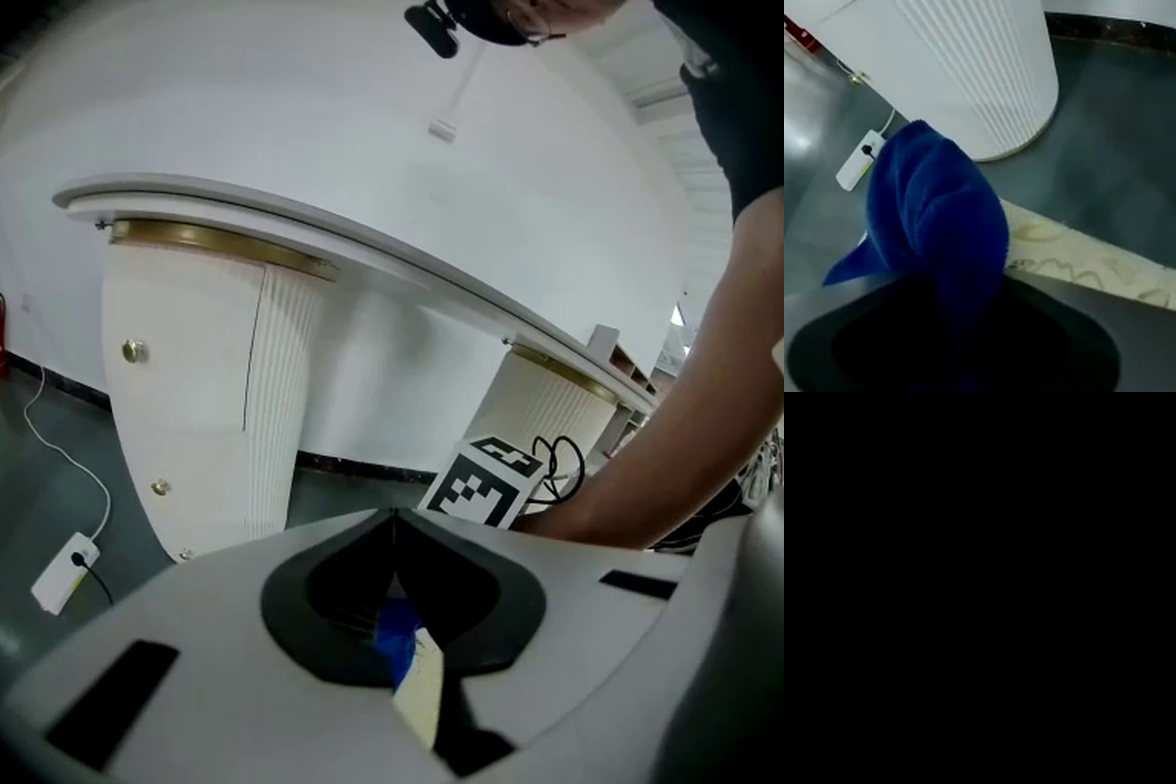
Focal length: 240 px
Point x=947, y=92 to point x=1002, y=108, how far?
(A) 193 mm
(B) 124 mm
B
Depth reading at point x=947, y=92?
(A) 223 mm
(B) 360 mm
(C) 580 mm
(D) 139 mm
B
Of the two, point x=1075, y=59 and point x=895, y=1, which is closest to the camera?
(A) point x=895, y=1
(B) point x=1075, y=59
A
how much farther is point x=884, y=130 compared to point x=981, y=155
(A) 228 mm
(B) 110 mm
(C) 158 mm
A
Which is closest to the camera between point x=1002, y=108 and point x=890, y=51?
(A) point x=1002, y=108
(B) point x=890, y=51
B
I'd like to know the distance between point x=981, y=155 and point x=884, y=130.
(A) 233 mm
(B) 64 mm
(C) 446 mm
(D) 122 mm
C
